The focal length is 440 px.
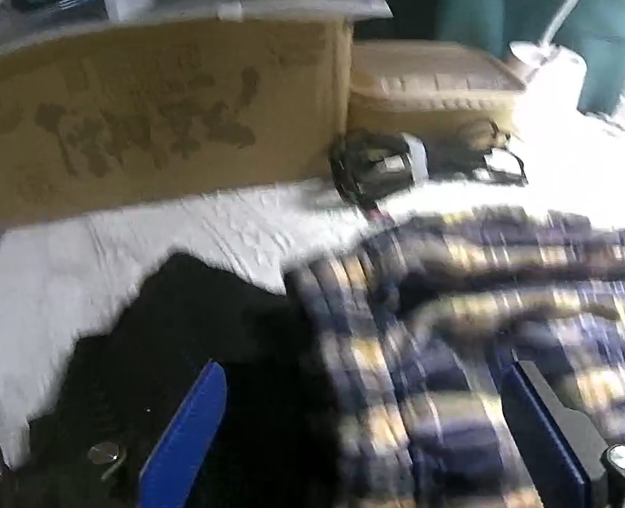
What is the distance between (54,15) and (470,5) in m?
0.327

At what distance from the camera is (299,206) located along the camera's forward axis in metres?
0.282

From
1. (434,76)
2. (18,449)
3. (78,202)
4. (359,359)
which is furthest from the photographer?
(434,76)

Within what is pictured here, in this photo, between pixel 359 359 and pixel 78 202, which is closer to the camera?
pixel 359 359

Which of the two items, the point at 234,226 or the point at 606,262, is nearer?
the point at 606,262

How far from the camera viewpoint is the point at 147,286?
19.3 cm

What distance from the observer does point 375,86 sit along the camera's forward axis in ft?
0.947

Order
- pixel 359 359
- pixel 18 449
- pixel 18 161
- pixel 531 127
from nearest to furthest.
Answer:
pixel 359 359
pixel 18 449
pixel 18 161
pixel 531 127

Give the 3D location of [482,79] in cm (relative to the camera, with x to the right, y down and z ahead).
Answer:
(13.3, -14.0, 30.7)

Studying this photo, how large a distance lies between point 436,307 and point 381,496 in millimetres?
68

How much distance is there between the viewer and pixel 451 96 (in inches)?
11.18

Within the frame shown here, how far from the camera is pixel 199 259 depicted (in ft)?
0.684

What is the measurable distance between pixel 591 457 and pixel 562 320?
98 mm

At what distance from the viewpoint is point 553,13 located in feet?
1.011

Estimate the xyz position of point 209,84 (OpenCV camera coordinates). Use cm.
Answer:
(-6.1, -9.6, 23.1)

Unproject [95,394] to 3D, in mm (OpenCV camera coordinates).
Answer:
(-93, 58, 161)

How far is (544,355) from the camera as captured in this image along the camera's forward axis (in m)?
0.143

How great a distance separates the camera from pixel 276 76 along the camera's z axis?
0.236 meters

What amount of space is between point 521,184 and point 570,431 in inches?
10.43

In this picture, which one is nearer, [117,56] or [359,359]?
[359,359]

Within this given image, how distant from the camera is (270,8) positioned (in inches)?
7.56

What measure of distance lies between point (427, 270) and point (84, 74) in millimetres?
209

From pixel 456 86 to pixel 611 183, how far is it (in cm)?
16.3
